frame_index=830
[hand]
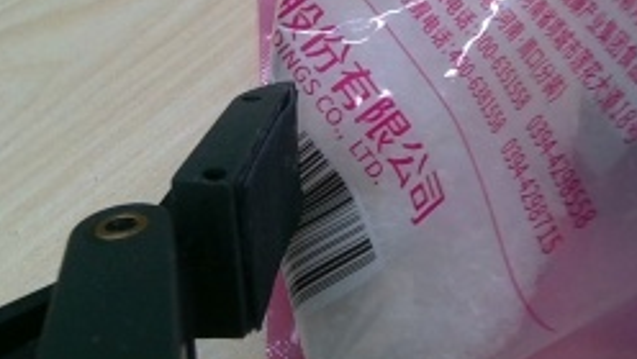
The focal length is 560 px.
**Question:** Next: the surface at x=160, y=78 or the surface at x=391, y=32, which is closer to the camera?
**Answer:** surface at x=391, y=32

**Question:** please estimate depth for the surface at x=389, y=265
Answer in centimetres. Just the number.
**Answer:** 8.3

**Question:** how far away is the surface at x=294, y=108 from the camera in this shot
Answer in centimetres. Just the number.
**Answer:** 9.4

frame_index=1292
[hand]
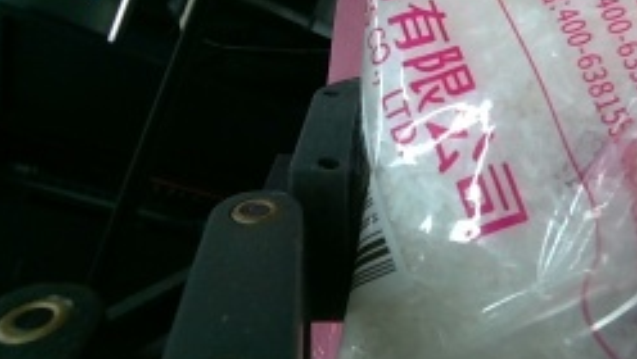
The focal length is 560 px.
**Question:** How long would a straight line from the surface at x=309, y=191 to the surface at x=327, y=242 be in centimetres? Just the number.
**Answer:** 0.8

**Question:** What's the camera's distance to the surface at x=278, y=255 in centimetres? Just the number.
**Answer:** 6.9

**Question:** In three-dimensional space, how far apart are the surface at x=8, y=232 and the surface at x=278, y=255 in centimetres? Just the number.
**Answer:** 161.4

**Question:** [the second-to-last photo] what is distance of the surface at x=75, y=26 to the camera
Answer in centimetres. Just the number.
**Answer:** 18.0

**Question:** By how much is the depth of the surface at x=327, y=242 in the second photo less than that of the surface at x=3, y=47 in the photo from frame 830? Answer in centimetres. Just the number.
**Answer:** 9.5

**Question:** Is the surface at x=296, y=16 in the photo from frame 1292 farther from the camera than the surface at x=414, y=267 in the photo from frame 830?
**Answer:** Yes.

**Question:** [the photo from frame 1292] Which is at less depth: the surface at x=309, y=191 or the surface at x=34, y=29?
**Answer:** surface at x=309, y=191

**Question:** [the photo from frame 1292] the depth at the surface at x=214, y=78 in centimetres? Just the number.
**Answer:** 163.9

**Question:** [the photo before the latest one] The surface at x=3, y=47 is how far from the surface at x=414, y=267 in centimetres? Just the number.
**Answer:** 15.5

